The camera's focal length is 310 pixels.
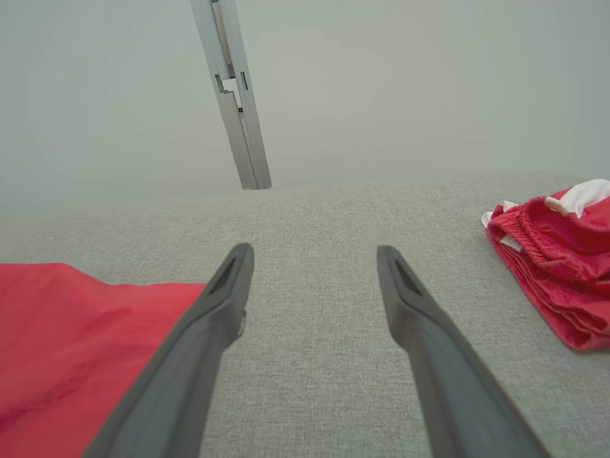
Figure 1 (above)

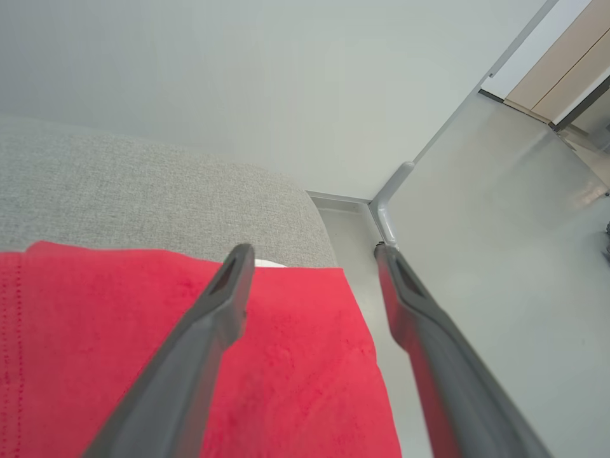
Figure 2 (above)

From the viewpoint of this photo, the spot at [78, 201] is 9.6 inches away.
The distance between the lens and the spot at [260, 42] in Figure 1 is 24.3 inches.
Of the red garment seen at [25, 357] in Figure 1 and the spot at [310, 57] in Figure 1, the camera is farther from the spot at [310, 57] in Figure 1.
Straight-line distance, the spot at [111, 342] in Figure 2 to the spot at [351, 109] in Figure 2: 25.2 inches.
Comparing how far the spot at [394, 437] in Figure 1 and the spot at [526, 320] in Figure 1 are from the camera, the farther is the spot at [526, 320] in Figure 1.
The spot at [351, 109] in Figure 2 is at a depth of 26.4 inches.
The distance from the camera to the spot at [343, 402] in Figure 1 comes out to 7.4 inches.
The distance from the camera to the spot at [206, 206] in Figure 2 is 12.0 inches.
